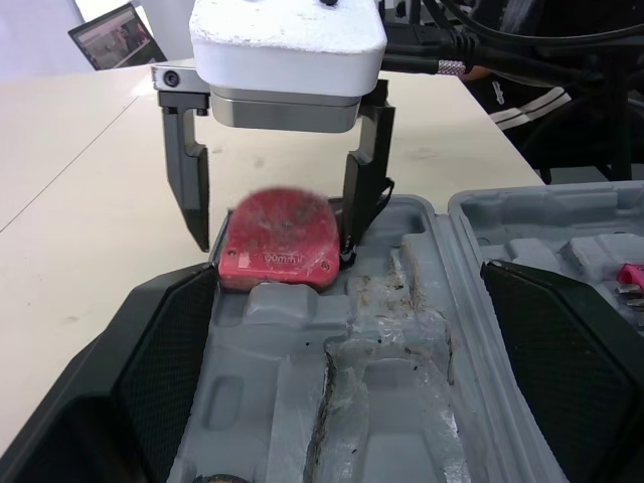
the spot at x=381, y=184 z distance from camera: 185 mm
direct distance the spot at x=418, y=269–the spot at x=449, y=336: 37 mm
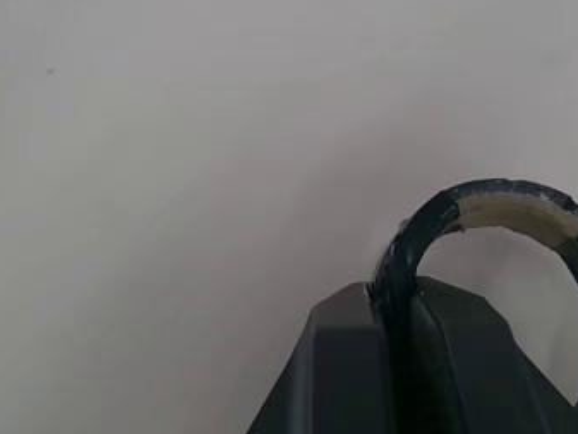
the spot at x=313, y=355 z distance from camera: 69 mm
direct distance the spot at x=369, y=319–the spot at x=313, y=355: 9 mm
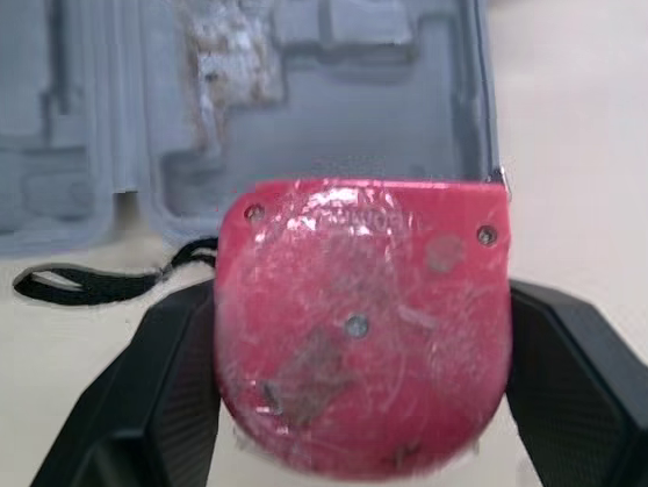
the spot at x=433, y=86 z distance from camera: 169 mm
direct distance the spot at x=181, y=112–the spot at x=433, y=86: 91 mm
